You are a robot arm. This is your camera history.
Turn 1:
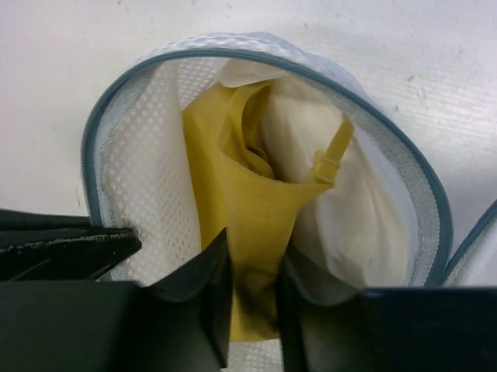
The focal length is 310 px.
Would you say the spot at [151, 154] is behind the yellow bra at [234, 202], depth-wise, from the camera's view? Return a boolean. True
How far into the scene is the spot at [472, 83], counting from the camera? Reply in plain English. The distance from the camera to the spot at [472, 83] comes out to 16.7 cm.
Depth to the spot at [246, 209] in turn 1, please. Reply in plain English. The spot at [246, 209] in turn 1 lies at roughly 11.0 cm from the camera.
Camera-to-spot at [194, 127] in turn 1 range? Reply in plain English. Along the camera's viewing axis, the spot at [194, 127] in turn 1 is 14.2 cm out.
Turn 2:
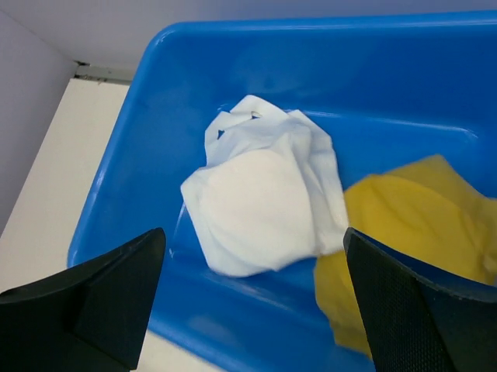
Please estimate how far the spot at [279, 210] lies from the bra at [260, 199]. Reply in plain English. Measured point to point, the spot at [279, 210] and the bra at [260, 199] are 2.7 cm apart.
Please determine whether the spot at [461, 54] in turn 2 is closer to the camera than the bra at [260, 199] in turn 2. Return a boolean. True
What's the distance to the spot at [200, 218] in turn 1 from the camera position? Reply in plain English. The z-distance from the camera to the spot at [200, 218] in turn 1 is 15.8 cm.
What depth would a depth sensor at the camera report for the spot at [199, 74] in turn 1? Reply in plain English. The range from the camera to the spot at [199, 74] in turn 1 is 13.6 cm.
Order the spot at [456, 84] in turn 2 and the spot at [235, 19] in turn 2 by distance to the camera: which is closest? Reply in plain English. Comparing the spot at [456, 84] in turn 2 with the spot at [235, 19] in turn 2, the nearer to the camera is the spot at [456, 84] in turn 2.
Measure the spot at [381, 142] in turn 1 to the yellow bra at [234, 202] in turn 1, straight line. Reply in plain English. The distance separating the spot at [381, 142] in turn 1 and the yellow bra at [234, 202] in turn 1 is roughly 11.4 cm.
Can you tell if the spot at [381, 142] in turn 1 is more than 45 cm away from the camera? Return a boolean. False
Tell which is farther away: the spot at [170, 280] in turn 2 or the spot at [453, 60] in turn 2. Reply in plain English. Between the spot at [170, 280] in turn 2 and the spot at [453, 60] in turn 2, the object deeper in the scene is the spot at [170, 280] in turn 2.
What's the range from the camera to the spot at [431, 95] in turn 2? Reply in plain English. From where the picture was taken, the spot at [431, 95] in turn 2 is about 30.2 cm away.
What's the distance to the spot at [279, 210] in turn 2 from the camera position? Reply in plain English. The spot at [279, 210] in turn 2 lies at roughly 32.3 cm from the camera.
